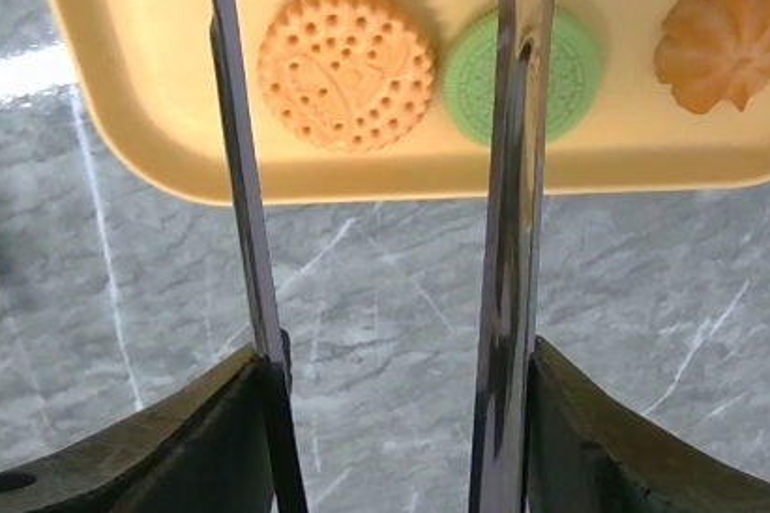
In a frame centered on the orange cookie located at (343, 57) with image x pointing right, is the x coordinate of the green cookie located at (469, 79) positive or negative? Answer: Positive
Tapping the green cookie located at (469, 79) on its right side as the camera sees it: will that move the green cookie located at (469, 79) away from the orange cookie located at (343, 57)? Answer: No
